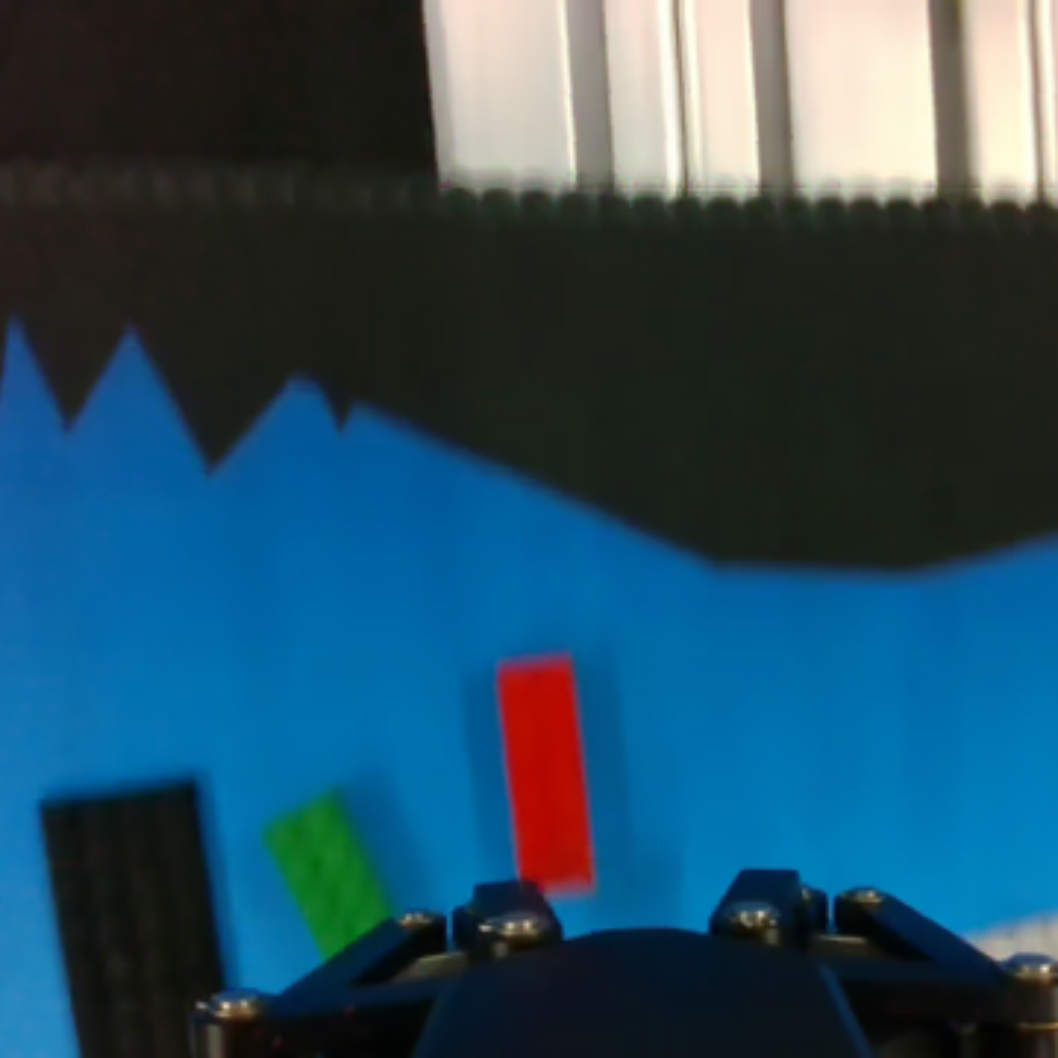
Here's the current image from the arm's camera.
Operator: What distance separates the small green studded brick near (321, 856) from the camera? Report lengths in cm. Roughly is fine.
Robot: Approximately 28 centimetres
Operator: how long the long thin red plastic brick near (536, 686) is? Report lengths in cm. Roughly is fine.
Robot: Approximately 5 centimetres
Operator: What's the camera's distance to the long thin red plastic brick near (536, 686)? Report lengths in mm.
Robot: Approximately 285 millimetres
